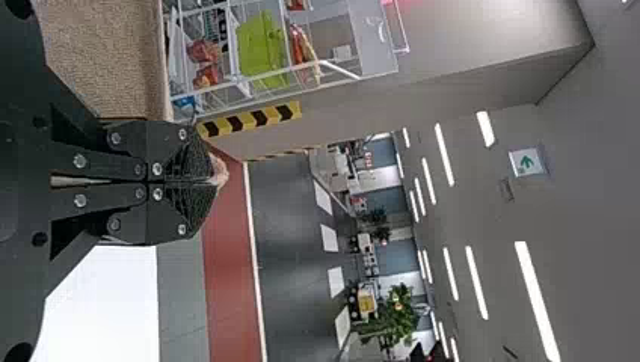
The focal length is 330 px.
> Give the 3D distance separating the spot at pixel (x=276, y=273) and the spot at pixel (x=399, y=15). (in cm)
281.9 cm.
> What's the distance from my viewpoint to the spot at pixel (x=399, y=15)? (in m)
2.135 m.
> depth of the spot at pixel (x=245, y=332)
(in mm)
2694 mm.
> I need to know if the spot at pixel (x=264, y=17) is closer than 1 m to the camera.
No.
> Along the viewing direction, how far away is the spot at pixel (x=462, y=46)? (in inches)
85.8 in.
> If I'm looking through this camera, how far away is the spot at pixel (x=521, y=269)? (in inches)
152.2 in.
